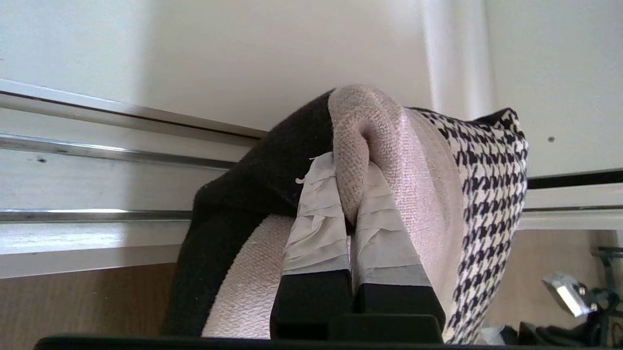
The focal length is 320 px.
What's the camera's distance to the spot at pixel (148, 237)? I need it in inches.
10.9 inches or so.

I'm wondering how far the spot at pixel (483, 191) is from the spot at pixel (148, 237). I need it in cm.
Looks like 30.4 centimeters.

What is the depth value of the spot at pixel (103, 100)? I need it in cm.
26.2 centimeters or so.

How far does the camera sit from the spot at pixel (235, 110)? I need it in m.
It's roughly 0.331 meters from the lens.

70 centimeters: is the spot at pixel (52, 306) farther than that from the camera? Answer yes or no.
No.

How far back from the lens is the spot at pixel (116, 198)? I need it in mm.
Looks like 264 millimeters.

